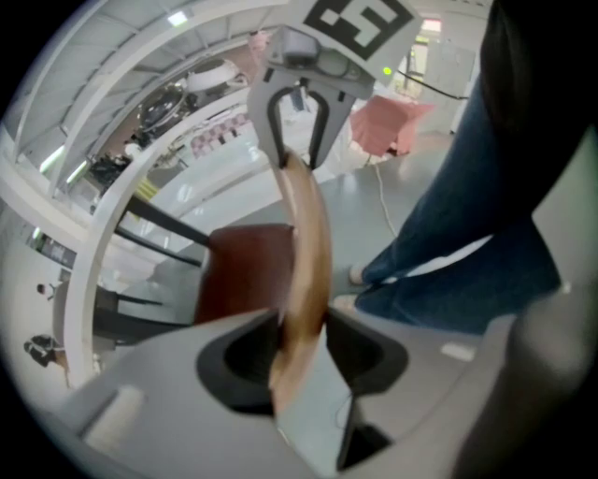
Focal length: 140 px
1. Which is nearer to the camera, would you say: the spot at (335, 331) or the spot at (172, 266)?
the spot at (335, 331)
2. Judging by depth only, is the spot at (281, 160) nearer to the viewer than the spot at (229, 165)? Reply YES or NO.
YES
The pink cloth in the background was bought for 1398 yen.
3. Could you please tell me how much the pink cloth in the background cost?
The pink cloth cost 1398 yen.
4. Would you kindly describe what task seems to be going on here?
Two grippers seem to be holding a curved wooden piece, perhaps to move or handle a chair.
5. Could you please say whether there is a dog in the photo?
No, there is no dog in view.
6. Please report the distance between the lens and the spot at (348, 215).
approx. 95.0 centimetres
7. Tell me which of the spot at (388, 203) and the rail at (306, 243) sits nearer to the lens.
the rail at (306, 243)
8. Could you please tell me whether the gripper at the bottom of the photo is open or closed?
Closed around a wooden piece
